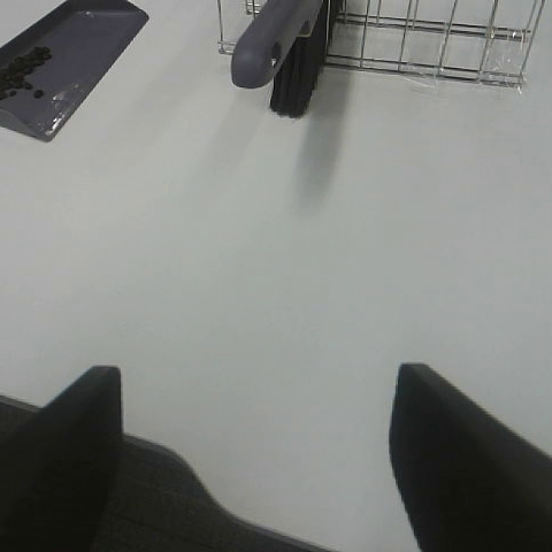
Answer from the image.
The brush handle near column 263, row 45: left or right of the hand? Right.
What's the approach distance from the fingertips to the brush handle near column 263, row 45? About 28.8 centimeters.
